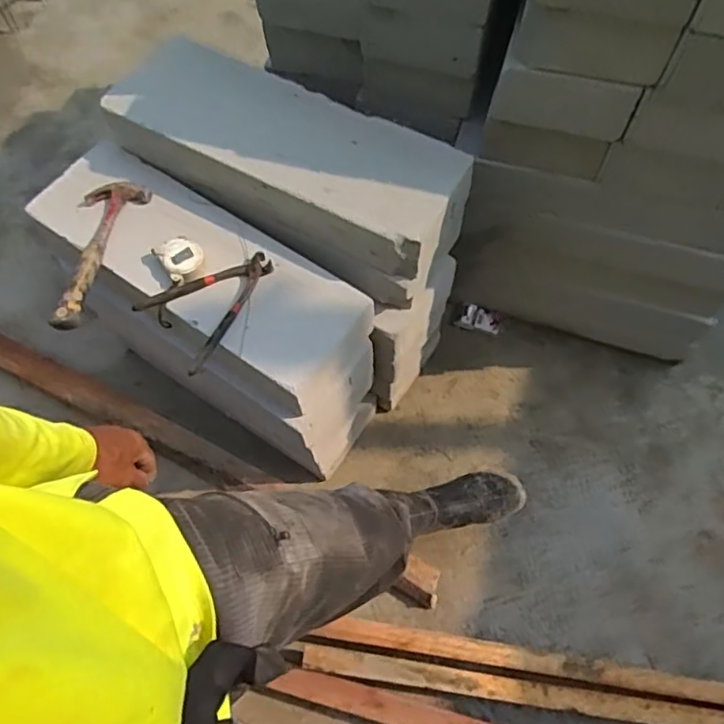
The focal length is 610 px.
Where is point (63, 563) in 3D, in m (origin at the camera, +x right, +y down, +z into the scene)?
(-0.165, 0.112, 0.341)

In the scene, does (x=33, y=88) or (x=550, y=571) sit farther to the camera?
(x=33, y=88)

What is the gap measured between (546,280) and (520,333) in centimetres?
20.1

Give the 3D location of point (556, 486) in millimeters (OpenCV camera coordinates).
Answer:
(431, 276, 1364)

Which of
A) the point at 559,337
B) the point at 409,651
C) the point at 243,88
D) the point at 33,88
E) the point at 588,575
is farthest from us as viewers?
the point at 33,88

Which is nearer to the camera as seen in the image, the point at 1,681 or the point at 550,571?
the point at 1,681

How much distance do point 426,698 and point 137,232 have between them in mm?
977

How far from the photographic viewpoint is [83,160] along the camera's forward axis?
114.0 centimetres

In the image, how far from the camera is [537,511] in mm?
1344

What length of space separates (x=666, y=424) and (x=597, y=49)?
0.889 m

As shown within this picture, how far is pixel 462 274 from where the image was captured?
4.751ft

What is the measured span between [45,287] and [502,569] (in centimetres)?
134.1

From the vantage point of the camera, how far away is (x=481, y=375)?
148.1 cm

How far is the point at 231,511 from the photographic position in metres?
0.602

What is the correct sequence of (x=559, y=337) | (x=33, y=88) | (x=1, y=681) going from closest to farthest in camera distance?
(x=1, y=681)
(x=559, y=337)
(x=33, y=88)

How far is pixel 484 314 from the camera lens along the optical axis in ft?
4.994

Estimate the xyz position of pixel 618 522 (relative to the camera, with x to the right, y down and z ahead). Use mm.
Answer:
(553, 345, 1326)

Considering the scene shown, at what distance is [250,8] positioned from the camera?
2183mm

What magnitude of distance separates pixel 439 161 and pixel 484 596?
85.6cm

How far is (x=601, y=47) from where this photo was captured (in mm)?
837

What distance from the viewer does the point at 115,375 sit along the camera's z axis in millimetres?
1551

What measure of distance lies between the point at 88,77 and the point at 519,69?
6.565 ft

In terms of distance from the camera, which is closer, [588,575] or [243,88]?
[243,88]
